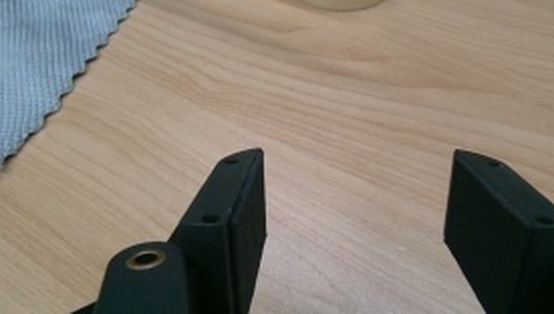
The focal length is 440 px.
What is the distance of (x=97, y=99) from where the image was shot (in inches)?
8.24

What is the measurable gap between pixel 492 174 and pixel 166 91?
0.528 feet

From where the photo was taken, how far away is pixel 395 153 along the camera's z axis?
0.177m

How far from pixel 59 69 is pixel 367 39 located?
15.6cm

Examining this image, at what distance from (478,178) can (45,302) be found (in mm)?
133

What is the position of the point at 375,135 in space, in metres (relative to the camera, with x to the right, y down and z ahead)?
(0.043, -0.009, 0.185)

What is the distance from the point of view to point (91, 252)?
153 mm

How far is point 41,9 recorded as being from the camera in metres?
0.263

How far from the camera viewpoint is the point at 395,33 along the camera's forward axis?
23.9cm

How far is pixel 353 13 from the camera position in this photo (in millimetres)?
255

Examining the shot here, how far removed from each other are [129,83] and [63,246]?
0.089 meters

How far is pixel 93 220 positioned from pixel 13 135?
6.1cm

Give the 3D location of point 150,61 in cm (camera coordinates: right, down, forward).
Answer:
(-6.3, -4.8, 22.9)

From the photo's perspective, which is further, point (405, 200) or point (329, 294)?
point (405, 200)

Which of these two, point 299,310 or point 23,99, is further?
point 23,99

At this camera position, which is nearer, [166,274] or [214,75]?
[166,274]

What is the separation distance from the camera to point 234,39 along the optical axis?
240 mm

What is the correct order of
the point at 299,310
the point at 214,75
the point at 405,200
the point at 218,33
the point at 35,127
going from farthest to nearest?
the point at 218,33 > the point at 214,75 > the point at 35,127 > the point at 405,200 > the point at 299,310

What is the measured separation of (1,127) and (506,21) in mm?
263

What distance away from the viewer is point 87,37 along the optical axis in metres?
0.242

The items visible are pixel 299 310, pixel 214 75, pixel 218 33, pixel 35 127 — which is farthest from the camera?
pixel 218 33

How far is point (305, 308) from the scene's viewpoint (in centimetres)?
13.5

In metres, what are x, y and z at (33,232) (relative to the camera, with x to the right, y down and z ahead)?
(-0.084, 0.027, 0.160)
